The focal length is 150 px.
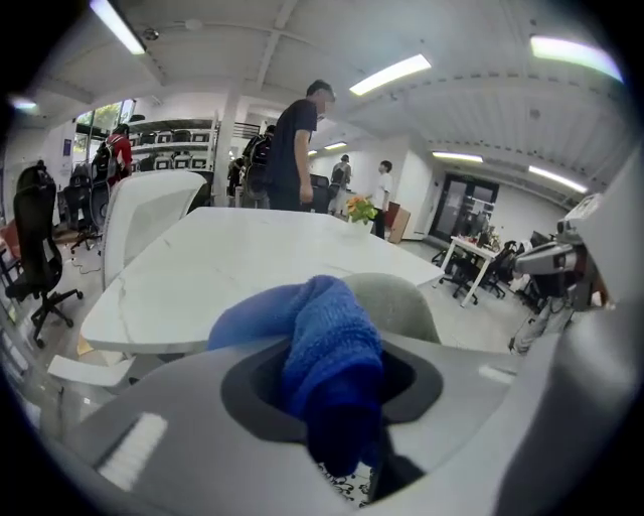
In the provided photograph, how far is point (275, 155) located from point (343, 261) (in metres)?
0.991

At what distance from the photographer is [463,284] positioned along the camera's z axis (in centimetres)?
179.6

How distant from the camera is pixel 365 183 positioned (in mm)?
4039

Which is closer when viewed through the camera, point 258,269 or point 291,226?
point 258,269

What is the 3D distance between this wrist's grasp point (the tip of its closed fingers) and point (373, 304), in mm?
77

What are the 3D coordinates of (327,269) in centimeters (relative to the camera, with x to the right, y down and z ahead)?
(0.5, 2.4, 27.3)

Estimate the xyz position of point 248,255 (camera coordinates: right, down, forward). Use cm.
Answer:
(-14.2, -0.2, 26.3)

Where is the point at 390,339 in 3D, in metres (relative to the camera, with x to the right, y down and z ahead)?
(0.038, 0.048, 0.077)

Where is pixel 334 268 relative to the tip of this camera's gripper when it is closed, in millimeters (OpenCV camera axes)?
(10, -31, 170)

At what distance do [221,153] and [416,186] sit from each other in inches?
176.29

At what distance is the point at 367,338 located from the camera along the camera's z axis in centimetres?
6.7

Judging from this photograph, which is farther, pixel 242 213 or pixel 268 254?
pixel 242 213

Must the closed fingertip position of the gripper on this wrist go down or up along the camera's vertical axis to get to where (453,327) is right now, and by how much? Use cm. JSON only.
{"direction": "down", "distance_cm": 67.3}

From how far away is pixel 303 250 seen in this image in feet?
1.096

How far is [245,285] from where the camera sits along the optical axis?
0.613ft

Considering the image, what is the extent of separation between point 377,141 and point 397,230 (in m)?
2.531

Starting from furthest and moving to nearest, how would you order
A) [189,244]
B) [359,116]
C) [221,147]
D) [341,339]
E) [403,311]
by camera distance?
1. [359,116]
2. [221,147]
3. [189,244]
4. [403,311]
5. [341,339]

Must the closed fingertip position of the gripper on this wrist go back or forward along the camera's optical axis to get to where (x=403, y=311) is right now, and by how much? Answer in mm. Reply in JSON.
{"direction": "forward", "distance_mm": 79}

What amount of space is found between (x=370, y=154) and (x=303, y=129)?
12.763 ft

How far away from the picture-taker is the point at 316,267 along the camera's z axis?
0.894 ft

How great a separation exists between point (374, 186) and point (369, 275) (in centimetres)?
429.6

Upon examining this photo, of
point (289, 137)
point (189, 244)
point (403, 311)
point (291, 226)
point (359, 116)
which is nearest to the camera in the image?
point (403, 311)

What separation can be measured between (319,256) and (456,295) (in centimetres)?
240.8

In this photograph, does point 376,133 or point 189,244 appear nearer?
point 189,244

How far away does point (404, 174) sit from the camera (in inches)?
123.28

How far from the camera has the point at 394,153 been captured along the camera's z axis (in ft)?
10.297

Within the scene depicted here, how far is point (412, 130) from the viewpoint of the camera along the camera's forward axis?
8.581 ft
